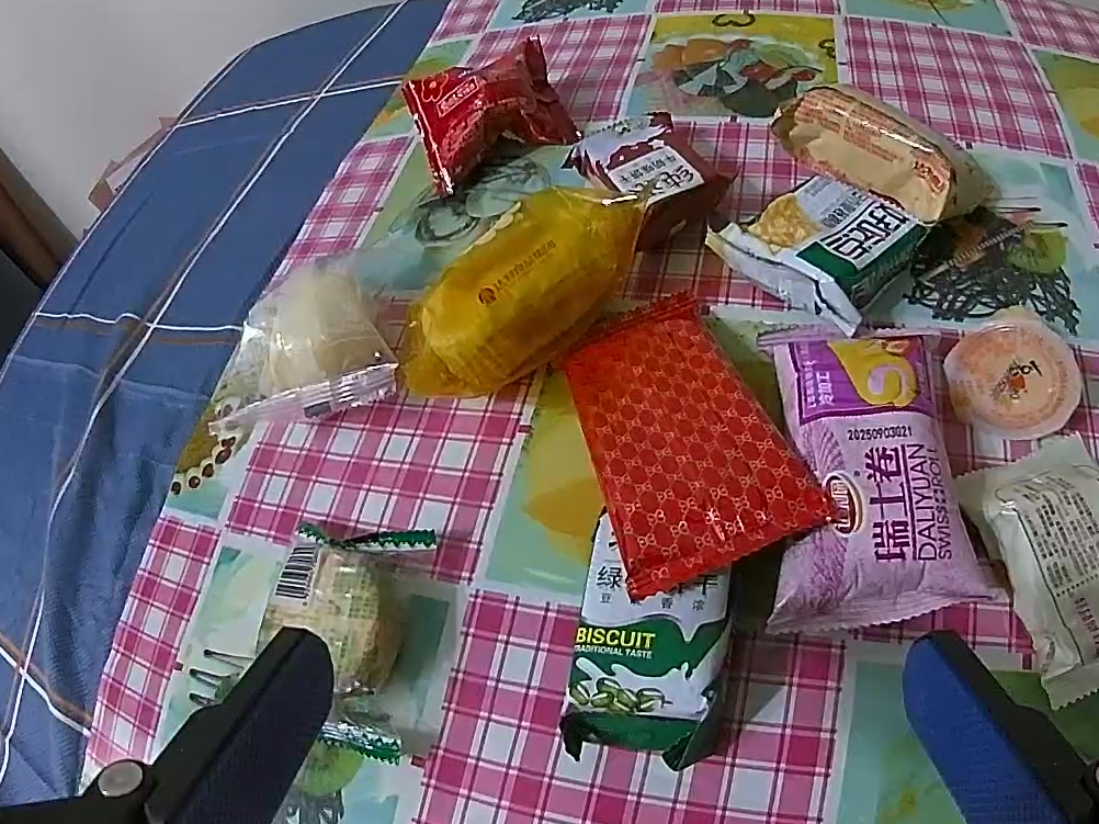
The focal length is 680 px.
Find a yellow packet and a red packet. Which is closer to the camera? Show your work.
Yellow packet: at (511, 303), depth ≈ 22.6 cm
Red packet: at (701, 482), depth ≈ 19.0 cm
Compare the depths: 19.0 < 22.6
Closer: red packet
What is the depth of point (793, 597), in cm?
17.6
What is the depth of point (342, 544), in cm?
21.6
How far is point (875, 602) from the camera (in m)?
0.174
